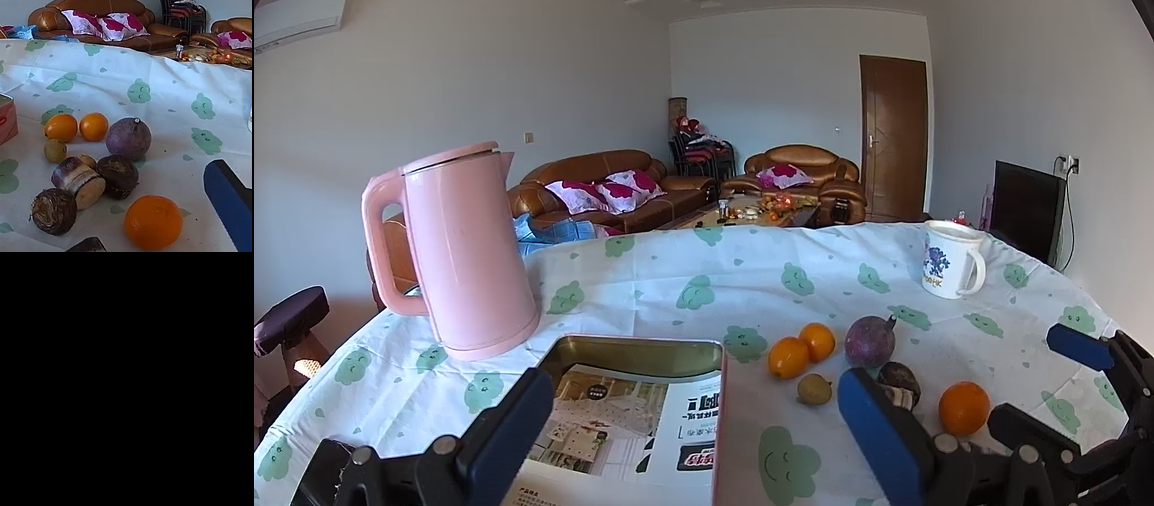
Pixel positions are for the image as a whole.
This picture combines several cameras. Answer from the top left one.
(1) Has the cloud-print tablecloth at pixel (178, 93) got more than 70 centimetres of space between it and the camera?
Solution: No
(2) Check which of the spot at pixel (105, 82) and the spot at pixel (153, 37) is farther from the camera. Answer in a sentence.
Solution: The spot at pixel (153, 37) is further away.
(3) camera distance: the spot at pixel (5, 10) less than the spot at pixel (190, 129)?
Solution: No
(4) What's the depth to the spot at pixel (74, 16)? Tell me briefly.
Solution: Close to 244.0 centimetres.
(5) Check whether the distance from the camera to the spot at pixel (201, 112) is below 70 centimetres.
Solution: Yes
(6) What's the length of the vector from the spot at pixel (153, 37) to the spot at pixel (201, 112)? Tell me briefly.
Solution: 290.1 centimetres or so.
